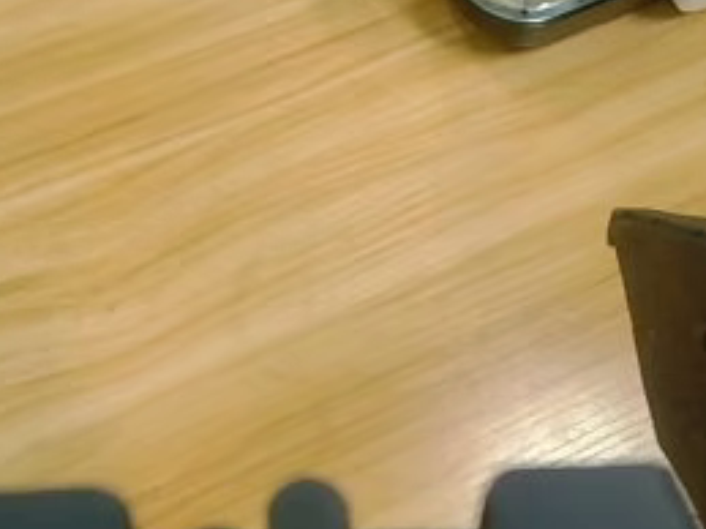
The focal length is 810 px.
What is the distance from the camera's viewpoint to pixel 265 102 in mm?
335

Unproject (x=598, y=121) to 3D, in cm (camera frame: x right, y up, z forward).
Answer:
(10.3, 6.0, 35.6)

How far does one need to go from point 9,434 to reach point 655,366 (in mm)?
231

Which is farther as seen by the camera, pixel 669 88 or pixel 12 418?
pixel 669 88

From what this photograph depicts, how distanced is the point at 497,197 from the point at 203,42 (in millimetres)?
138

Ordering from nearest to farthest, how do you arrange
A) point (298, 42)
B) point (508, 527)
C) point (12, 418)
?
point (508, 527), point (12, 418), point (298, 42)

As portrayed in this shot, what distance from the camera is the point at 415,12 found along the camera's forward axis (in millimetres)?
361

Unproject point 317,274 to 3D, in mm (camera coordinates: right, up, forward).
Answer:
(-14, -4, 312)

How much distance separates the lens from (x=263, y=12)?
35.0 cm

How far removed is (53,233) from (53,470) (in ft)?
0.294

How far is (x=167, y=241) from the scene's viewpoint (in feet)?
1.006

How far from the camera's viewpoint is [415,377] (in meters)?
0.303

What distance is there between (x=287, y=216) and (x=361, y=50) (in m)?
0.084

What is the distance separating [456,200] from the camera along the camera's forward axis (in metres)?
0.332

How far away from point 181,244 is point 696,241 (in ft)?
0.751

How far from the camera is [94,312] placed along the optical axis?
29.3 cm

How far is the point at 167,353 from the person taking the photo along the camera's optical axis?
292mm

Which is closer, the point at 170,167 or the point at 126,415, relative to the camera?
the point at 126,415

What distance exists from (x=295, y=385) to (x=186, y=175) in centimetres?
9.4

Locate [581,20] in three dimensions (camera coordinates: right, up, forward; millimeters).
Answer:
(96, 102, 358)

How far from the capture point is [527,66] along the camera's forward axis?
1.181 ft

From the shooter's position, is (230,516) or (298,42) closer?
(230,516)

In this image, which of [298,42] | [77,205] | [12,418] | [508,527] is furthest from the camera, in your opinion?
[298,42]
